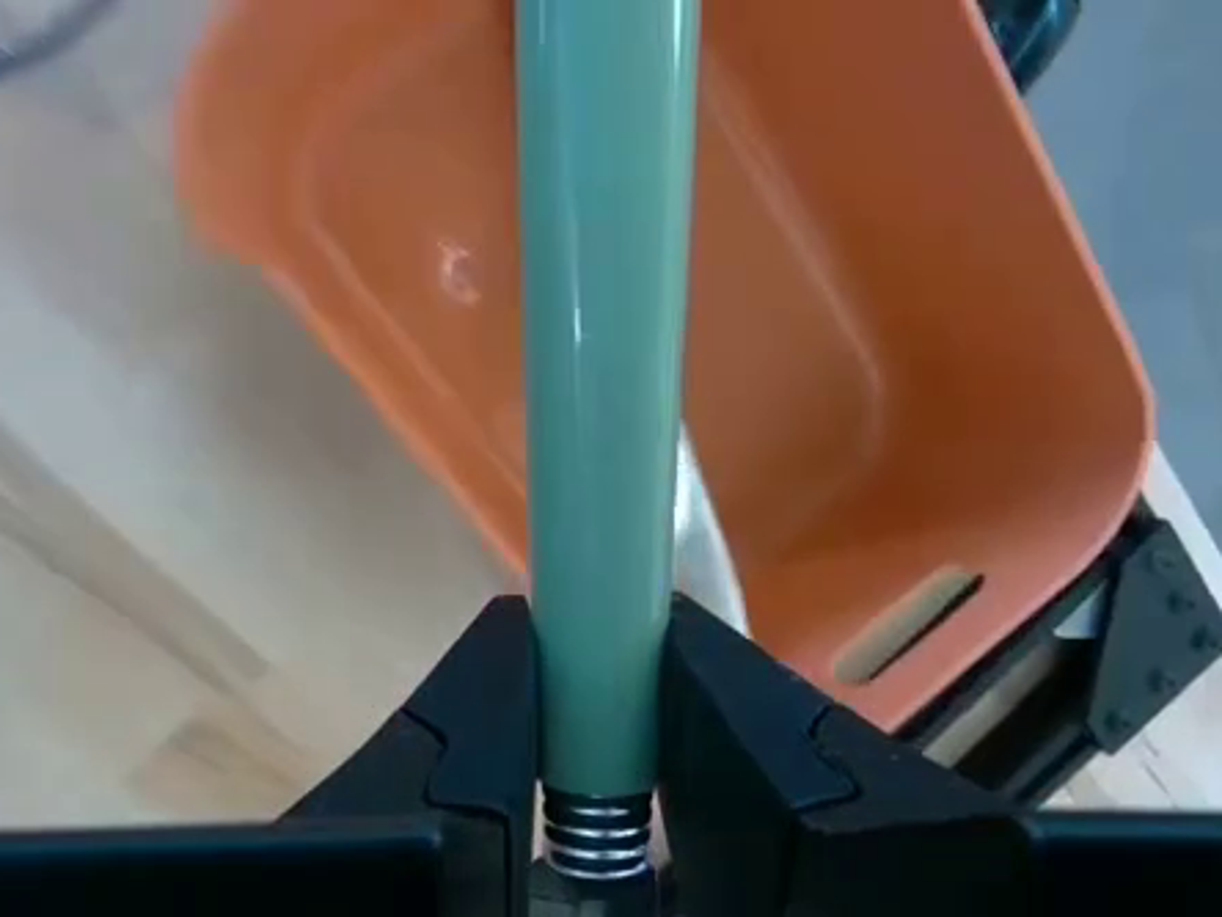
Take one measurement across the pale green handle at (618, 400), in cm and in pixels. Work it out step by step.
Real span ≈ 1.4 cm
Edge pixels: (527, 400), (681, 400)
Span in the image = 681 − 527 = 154 px
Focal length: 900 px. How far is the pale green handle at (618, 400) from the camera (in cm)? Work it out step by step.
Distance = focal length × real span ÷ span in the image = 900 × 1.4 ÷ 154 = 8.2 cm
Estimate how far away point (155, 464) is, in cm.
23.7
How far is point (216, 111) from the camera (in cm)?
16.9
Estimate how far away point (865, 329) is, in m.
0.267
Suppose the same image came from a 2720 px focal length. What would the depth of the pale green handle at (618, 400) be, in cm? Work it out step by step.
Distance = focal length × real span ÷ span in the image = 2720 × 1.4 ÷ 154 = 24.7 cm
